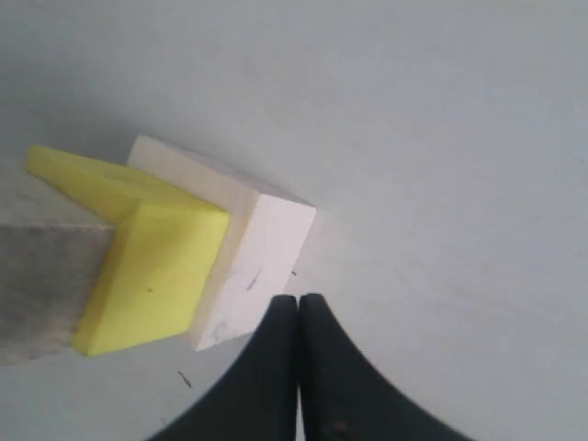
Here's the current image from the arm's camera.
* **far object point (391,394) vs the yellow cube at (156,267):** the yellow cube at (156,267)
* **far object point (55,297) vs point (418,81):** point (418,81)
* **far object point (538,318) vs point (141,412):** point (141,412)
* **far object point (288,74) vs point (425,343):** point (288,74)
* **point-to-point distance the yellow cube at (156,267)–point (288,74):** 16.7 centimetres
